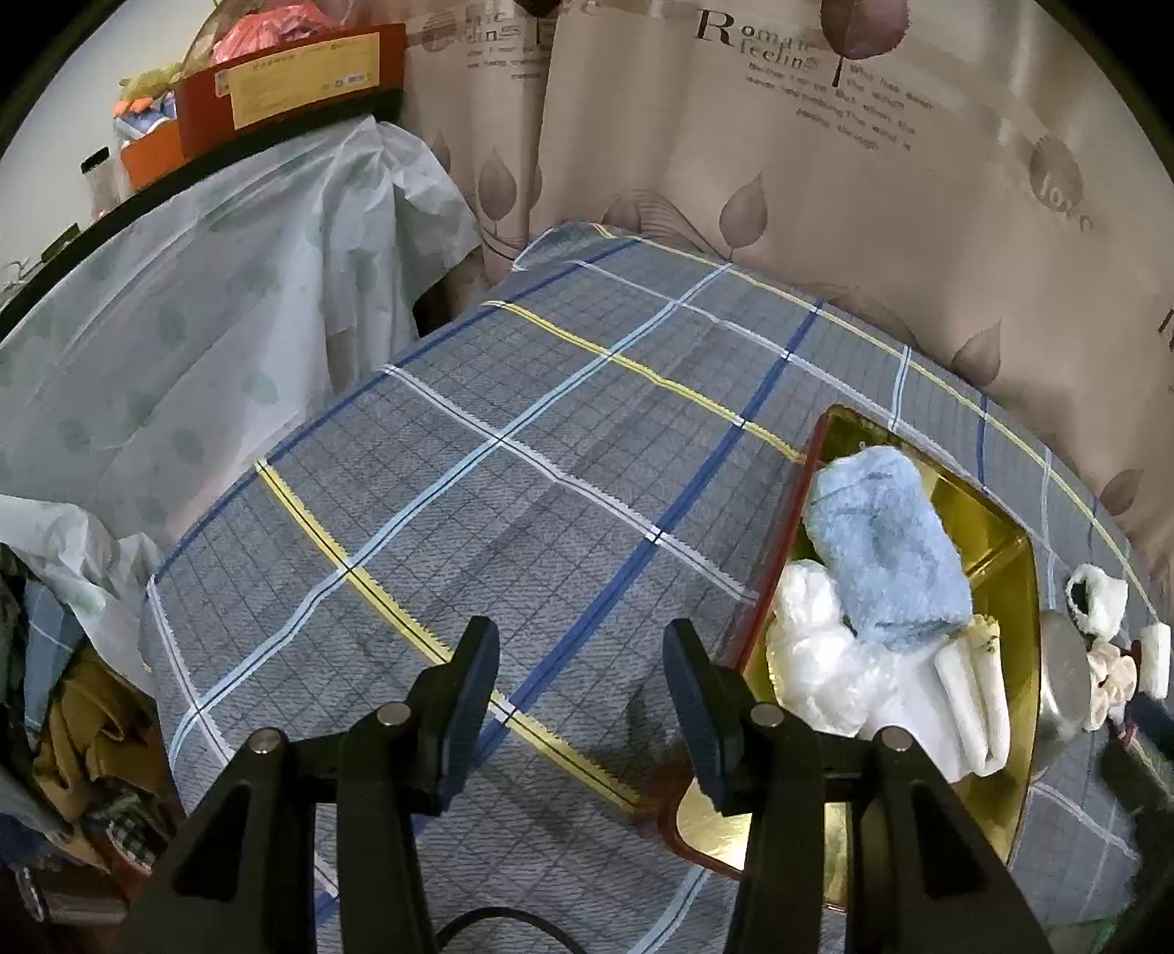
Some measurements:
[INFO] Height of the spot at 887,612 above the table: 2 inches
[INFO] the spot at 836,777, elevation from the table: 4 inches
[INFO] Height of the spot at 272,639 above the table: 0 inches
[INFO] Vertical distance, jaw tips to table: 2 inches
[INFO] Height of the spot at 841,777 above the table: 4 inches
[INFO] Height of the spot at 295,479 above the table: 0 inches
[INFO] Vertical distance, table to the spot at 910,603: 2 inches
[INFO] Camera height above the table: 7 inches
